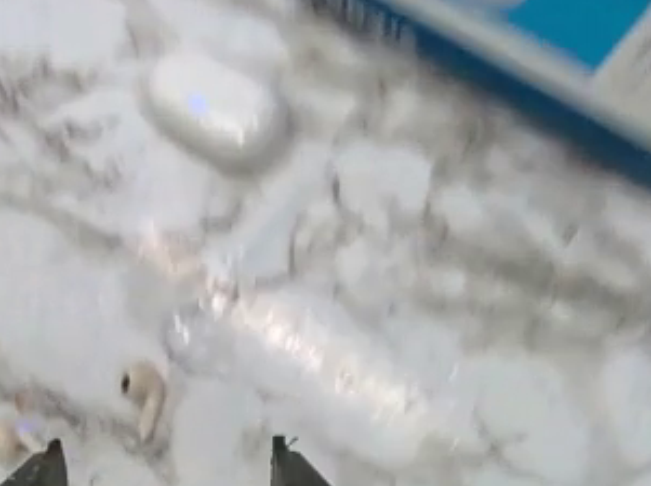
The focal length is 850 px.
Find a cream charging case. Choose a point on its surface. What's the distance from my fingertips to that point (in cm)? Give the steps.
Where the fingertips would meet: at (167, 475), depth ≈ 14.9 cm
Cream charging case: at (228, 115), depth ≈ 34.7 cm
Ahead = object depth - fingertip depth = 34.7 - 14.9 = 19.8 cm
Right of the fingertips ≈ 1.7 cm
Down from the fingertips ≈ -12.1 cm
Total distance = √(ahead² + right² + down²) = √(19.8² + 1.7² + (-12.1)²) = 23.3 cm
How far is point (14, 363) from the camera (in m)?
0.373
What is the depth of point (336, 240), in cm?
34.5
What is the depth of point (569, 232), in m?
0.320
